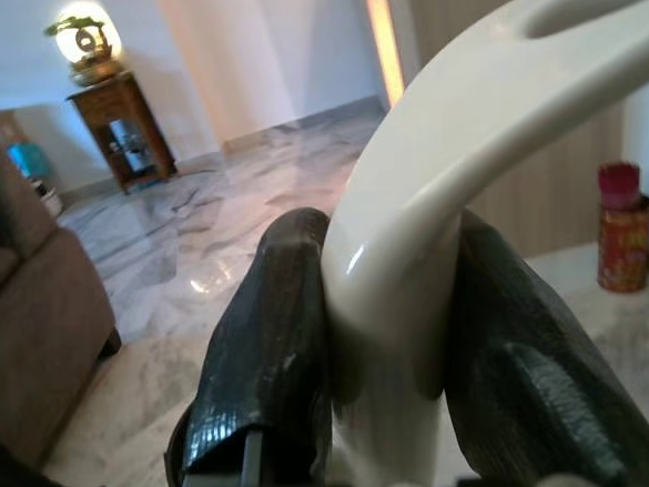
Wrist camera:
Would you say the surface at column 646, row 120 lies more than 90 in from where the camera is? No
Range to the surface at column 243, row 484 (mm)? ~78 mm
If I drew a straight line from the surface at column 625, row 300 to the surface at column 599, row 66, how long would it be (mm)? ~1174 mm
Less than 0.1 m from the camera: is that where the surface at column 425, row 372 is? Yes
